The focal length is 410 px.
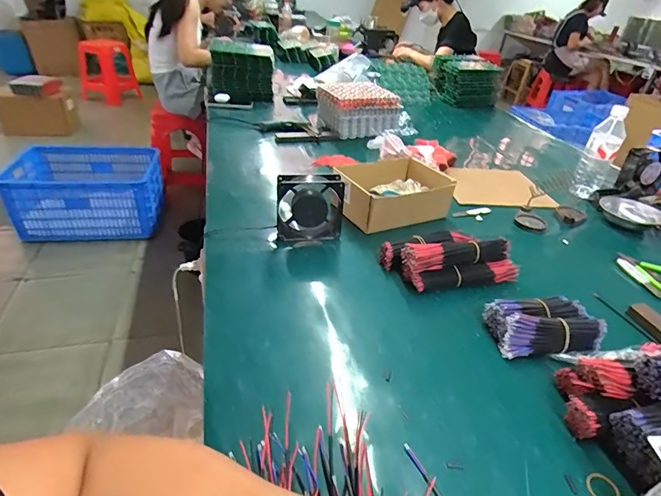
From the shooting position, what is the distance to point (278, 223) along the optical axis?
79.0 cm

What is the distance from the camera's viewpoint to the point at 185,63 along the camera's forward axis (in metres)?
2.029

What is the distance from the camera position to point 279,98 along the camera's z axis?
1.669 meters

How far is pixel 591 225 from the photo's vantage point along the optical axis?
3.256ft

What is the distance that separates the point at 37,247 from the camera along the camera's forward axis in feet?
6.182

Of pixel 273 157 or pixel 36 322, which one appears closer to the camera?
pixel 273 157

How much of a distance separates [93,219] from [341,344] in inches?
69.03

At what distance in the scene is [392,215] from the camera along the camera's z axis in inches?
32.82

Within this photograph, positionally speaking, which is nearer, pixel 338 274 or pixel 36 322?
pixel 338 274

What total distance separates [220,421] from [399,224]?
53.7cm

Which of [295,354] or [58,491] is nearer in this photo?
[58,491]

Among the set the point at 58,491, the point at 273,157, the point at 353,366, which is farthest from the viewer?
the point at 273,157

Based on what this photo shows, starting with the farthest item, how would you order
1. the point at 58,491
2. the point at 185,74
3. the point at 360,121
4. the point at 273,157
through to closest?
1. the point at 185,74
2. the point at 360,121
3. the point at 273,157
4. the point at 58,491

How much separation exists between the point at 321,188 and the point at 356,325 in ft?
0.936

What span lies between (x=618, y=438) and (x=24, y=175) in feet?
8.092

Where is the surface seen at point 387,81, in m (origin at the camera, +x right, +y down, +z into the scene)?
(0.264, -0.774, 1.901)

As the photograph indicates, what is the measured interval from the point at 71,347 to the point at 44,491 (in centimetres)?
142.7

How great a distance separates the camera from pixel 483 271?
0.702 metres

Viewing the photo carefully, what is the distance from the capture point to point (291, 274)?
0.708m

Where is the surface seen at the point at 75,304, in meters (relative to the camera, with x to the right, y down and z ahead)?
(-0.993, 0.221, 1.589)

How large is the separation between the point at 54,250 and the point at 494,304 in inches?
78.82

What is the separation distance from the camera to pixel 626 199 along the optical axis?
39.04 inches

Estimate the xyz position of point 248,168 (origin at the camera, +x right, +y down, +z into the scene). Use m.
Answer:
(-0.223, -0.215, 1.107)
